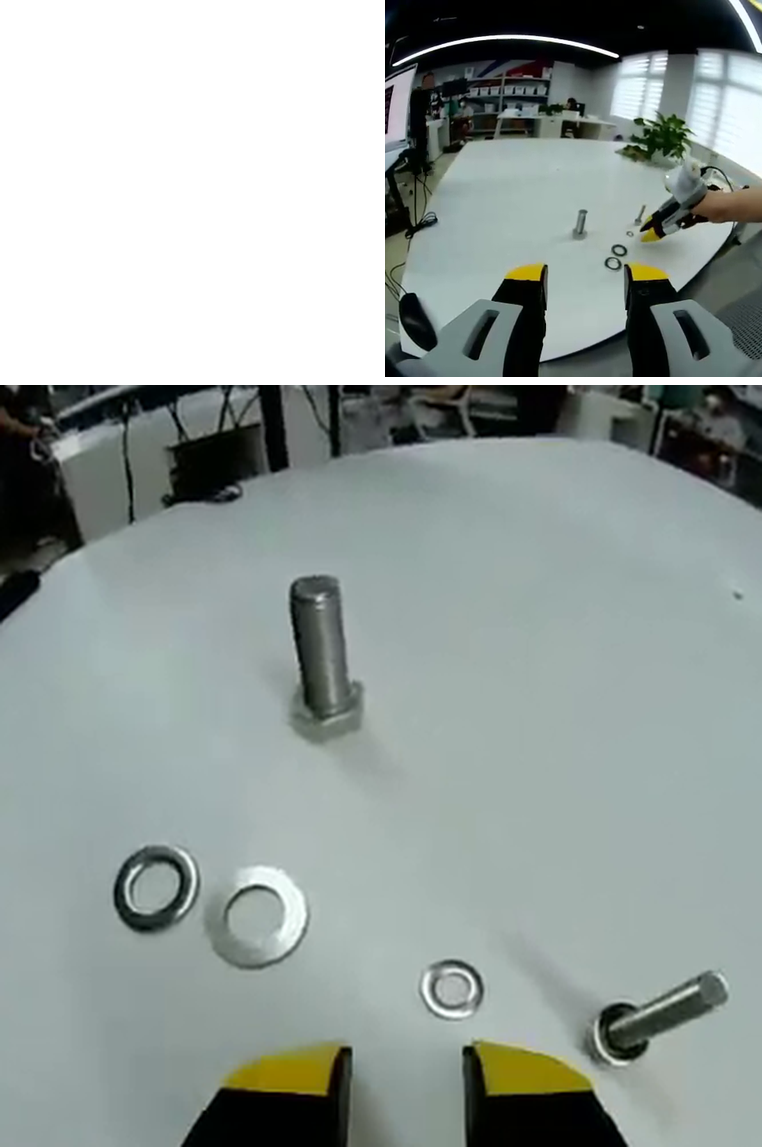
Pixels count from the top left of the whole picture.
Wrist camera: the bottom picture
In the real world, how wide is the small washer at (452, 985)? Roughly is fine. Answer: About 2 centimeters.
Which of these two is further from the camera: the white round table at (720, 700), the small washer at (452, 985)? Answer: My answer is the white round table.
